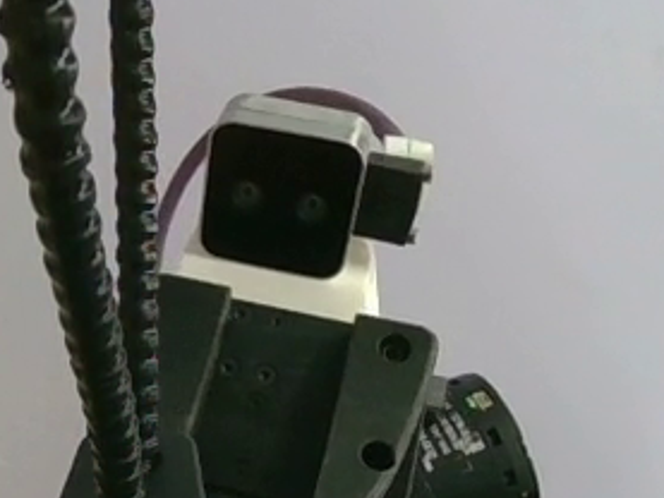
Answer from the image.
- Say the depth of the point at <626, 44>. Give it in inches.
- 31.7 inches
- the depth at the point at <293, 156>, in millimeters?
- 276 millimeters
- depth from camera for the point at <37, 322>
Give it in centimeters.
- 74.5 centimeters
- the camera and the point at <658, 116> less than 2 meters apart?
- Yes
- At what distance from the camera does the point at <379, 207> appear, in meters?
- 0.282 meters
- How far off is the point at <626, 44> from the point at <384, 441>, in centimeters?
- 63.2 centimeters
